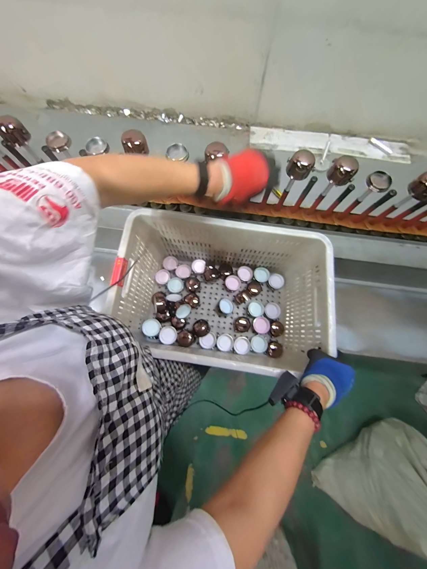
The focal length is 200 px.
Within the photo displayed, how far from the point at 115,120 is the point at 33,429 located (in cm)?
99.7

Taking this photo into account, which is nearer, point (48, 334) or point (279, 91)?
point (48, 334)

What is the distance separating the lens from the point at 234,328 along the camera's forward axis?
0.73 meters

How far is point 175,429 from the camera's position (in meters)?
1.24

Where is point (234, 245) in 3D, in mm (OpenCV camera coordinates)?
(63, -120, 617)

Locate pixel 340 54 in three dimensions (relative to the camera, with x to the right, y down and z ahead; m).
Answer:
(0.354, -0.641, 0.565)

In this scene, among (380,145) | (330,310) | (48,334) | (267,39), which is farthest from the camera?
(380,145)

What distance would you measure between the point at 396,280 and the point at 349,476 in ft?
3.68

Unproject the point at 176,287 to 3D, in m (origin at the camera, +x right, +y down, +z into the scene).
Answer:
(-0.138, 0.011, 0.751)

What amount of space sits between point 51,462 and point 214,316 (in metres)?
0.60

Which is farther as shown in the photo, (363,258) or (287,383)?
(363,258)

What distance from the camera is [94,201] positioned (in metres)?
0.30

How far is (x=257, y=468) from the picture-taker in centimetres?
28.3

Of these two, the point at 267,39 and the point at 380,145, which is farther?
the point at 380,145

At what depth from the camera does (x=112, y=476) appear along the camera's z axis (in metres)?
0.19

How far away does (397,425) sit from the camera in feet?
3.62

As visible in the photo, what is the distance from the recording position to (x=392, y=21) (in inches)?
19.37

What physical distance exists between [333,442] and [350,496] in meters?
0.23

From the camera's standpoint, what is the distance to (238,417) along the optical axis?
124.5 centimetres

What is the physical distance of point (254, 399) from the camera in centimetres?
123.8

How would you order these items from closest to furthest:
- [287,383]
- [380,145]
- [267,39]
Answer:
[287,383] < [267,39] < [380,145]

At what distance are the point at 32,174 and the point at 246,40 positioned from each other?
71.3 cm

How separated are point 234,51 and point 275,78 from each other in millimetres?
146
